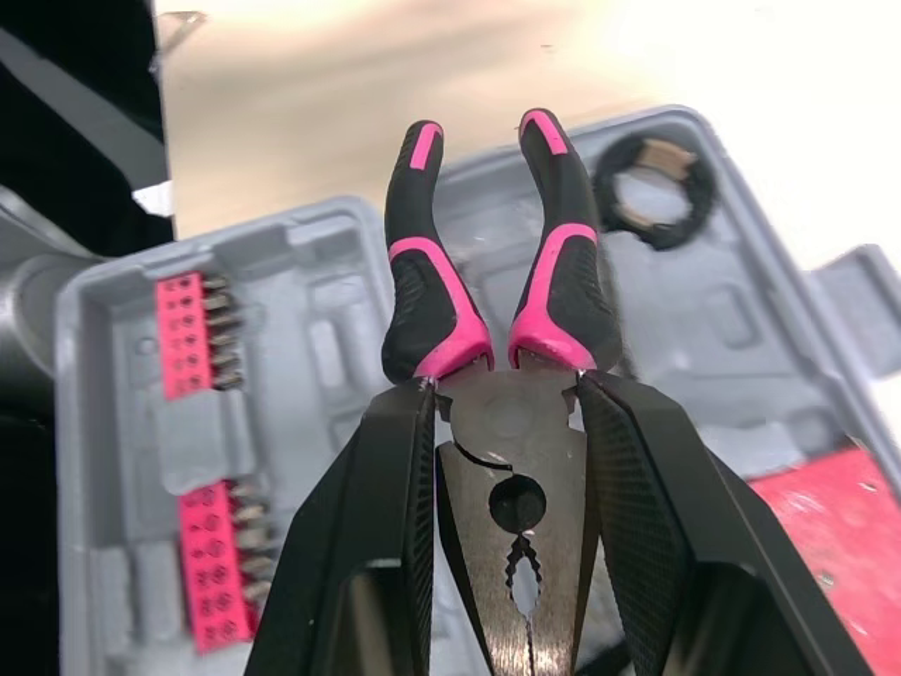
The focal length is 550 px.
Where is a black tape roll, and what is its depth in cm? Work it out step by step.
Pixel: (680, 165)
Edge pixels: (596, 170), (708, 212)
Size in pixels = √((708 - 596)² + (212 - 170)²) = 120 px
Actual size ≈ 4.3 cm
Depth = focal length × actual size / size in pixels = 550 × 4.3 / 120 = 19.7 cm
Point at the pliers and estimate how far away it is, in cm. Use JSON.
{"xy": [511, 471], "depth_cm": 8.8}
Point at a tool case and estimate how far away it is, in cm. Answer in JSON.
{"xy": [770, 351], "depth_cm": 18.4}
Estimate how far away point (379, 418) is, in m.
0.077
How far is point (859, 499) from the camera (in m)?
0.155
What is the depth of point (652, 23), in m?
0.260
